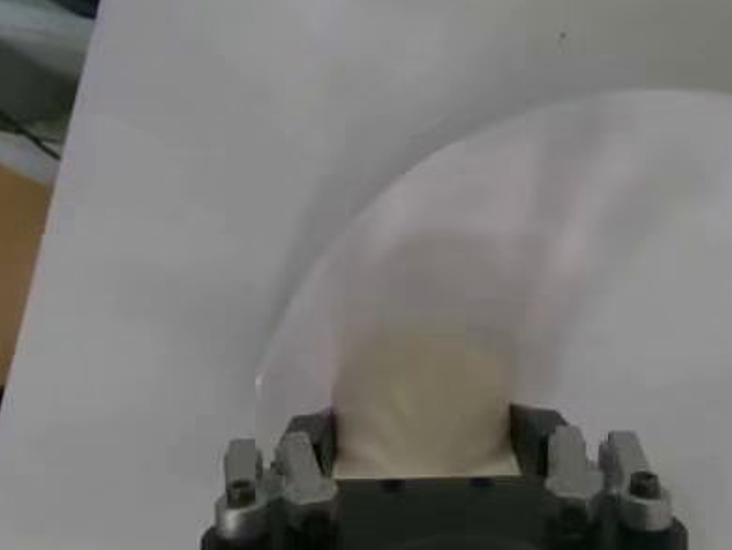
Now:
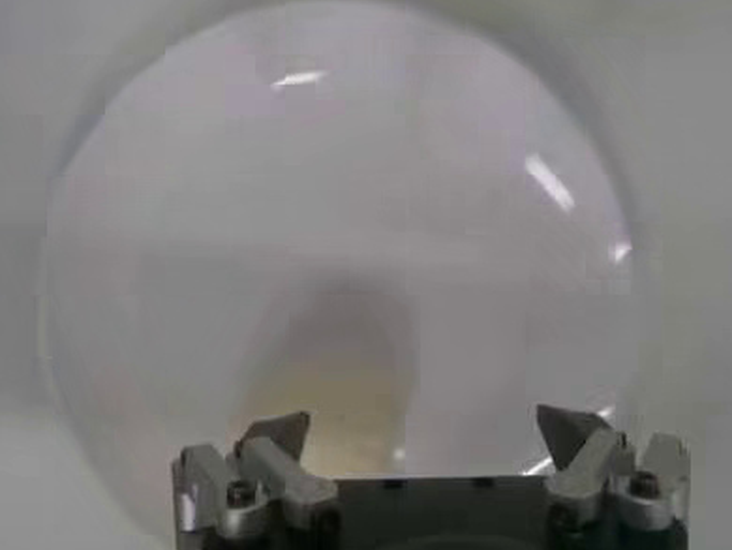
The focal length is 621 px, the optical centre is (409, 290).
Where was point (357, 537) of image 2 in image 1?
on the gripper
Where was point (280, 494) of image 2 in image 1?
on the gripper
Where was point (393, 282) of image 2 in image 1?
[688, 482]
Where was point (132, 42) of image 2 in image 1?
[379, 128]
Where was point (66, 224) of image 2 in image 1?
[282, 375]
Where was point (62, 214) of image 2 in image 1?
[279, 363]
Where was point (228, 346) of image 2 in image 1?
hidden
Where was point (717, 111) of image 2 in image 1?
out of view
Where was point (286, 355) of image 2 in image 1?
out of view
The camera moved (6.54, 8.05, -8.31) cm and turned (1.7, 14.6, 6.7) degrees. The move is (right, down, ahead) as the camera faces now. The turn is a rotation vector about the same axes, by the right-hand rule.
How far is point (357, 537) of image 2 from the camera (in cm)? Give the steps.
Match in image 1: it moves with the camera, so can't triangulate
Depth by eye ≈ 14.0 cm
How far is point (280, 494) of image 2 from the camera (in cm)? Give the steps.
Match in image 1: it moves with the camera, so can't triangulate
Depth by eye ≈ 15.4 cm
